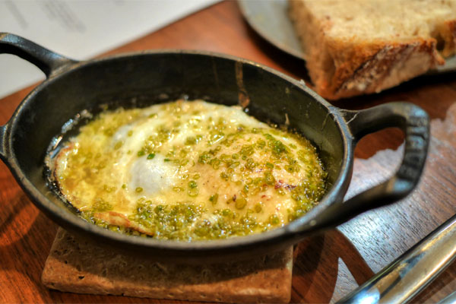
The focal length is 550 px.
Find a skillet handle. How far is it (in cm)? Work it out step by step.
Position in the image: (400, 177)
Opposite edges: (334, 226), (416, 106)
Size in the image = sqrt((416 - 334)^2 + (226 - 106)^2) = 145 px
Actual size: about 5.5 cm
Depth = focal length * actual size / size in the image = 550 * 5.5 / 145 = 20.9 cm
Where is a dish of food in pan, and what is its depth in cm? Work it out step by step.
Position in the image: (188, 171)
Opposite edges: (46, 164), (324, 175)
Size in the image = sqrt((324 - 46)^2 + (175 - 164)^2) = 278 px
Actual size: about 13.1 cm
Depth = focal length * actual size / size in the image = 550 * 13.1 / 278 = 25.9 cm
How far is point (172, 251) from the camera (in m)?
0.210
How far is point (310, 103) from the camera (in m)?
0.265
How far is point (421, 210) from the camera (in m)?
0.277
